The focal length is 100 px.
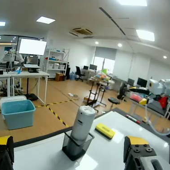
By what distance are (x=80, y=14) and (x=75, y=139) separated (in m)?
3.078

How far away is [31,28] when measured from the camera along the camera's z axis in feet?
11.789

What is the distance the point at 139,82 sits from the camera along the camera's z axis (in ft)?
13.136

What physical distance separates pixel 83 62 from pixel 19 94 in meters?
4.397

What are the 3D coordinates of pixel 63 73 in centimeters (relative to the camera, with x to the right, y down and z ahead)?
(-112.3, -64.9, 497.9)

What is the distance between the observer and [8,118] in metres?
0.944

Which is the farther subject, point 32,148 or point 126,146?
point 32,148

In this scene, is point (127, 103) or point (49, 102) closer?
point (49, 102)

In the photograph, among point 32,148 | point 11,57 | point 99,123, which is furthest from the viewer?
point 11,57

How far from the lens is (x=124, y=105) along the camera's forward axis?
3416 mm

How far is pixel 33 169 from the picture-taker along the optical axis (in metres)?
0.169

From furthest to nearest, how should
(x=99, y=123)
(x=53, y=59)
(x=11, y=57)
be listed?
(x=53, y=59)
(x=11, y=57)
(x=99, y=123)

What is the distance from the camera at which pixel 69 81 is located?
4.865 metres

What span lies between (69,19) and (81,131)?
3.502 meters

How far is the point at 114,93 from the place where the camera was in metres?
4.786

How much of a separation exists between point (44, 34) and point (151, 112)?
546.0 cm

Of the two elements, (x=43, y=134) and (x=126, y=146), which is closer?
(x=126, y=146)

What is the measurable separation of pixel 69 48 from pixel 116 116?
4.845 m

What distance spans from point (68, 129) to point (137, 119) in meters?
0.632

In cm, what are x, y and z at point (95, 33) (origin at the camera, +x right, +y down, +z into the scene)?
(54.5, -230.9, 381.8)

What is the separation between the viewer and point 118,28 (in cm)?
273.4

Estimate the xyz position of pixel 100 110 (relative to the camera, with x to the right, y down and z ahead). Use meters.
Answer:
(0.450, 0.684, 2.529)

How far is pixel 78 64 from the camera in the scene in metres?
5.683
